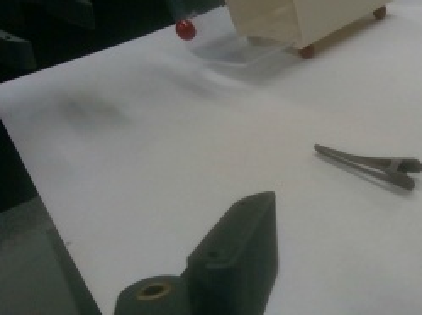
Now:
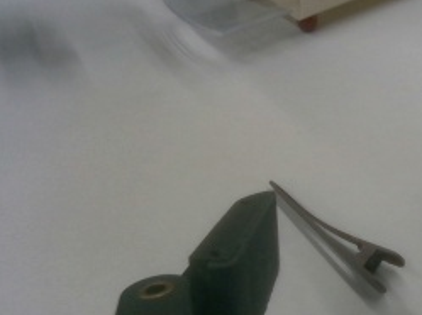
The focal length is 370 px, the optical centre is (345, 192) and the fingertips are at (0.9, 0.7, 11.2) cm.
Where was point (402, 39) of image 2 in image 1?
[383, 52]
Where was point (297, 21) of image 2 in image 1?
[299, 50]
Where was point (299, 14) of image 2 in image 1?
[300, 44]
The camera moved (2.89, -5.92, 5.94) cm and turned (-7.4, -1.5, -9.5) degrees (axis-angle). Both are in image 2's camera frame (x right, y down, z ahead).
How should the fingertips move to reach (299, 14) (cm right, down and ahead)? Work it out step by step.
Same point in image 1: (300, 44)
Lens distortion: small
With the camera's turn undone = (300, 44) rotated by (7.4, 1.5, 9.5) degrees = (338, -19)
Shift in x = 338 - 299 = 39 px
Pixels from centre = 338 - 345 = -7 px
Depth = (focal length · move right - pixels from centre · move ahead) / shift = (370 · 2.89 - (-7) · 5.94) / 39 = (1069.3 - (-41.58)) / 39 = 1110.88 / 39 = 28.5 cm
Right of the camera ≈ -3.6 cm
Down from the camera ≈ -13.9 cm
From the fingertips = (right, down, depth) - fingertips = (-3.6, -13.9, 28.5) - (0.9, 0.7, 11.2) = (-4.5, -14.6, 17.3) cm
Would the fingertips close on that exact spot? no
